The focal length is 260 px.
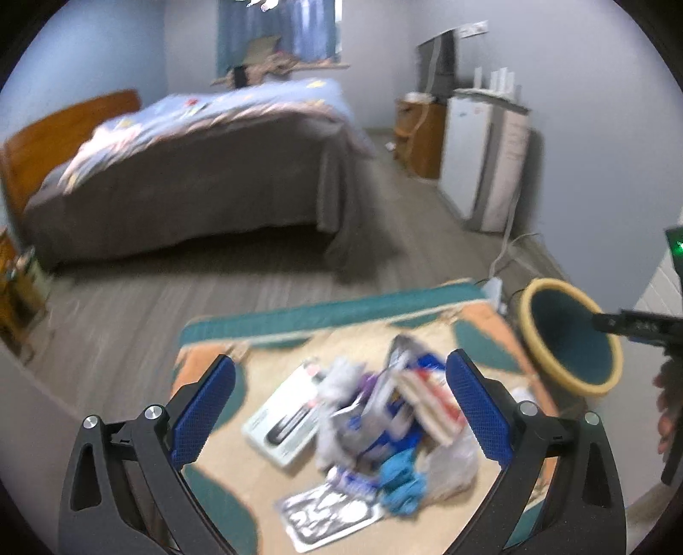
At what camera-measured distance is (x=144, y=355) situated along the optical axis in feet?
1.87

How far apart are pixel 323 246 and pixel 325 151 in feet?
1.06

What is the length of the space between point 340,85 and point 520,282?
2.84 m

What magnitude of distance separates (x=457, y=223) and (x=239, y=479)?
1.20m

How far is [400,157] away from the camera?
1686 mm

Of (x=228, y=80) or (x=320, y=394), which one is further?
(x=228, y=80)

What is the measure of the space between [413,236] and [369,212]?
251 mm

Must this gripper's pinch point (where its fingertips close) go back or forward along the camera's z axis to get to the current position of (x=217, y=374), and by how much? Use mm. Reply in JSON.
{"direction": "back", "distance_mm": 40}

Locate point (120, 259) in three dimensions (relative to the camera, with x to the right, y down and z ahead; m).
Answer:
(-1.047, -0.107, 0.906)

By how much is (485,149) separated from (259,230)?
96.0 centimetres

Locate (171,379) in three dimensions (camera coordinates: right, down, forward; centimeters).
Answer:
(-43.2, 24.6, 52.8)

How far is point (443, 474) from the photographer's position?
0.612 ft

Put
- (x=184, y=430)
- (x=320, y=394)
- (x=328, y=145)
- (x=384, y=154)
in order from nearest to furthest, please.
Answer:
(x=184, y=430) < (x=320, y=394) < (x=328, y=145) < (x=384, y=154)

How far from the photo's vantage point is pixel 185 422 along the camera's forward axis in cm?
6.4

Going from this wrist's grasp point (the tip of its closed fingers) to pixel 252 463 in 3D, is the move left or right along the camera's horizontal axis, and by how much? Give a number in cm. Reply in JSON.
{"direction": "left", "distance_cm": 10.0}

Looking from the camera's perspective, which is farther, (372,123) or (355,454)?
(372,123)

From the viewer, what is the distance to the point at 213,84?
2.22m

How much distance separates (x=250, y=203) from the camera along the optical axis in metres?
0.73

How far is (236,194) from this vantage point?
714 mm

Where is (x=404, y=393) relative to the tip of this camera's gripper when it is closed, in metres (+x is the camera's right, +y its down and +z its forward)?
(0.061, 0.074, 0.104)

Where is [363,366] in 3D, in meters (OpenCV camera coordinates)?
(0.024, 0.095, 0.284)

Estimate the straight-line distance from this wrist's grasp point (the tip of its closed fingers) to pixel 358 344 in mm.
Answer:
231

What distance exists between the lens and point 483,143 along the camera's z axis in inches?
31.12

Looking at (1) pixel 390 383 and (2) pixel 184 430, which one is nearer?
(2) pixel 184 430

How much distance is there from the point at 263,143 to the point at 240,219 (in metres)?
0.25

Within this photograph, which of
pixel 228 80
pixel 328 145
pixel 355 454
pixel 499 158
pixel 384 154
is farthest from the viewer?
pixel 228 80

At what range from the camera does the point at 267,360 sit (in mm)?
333
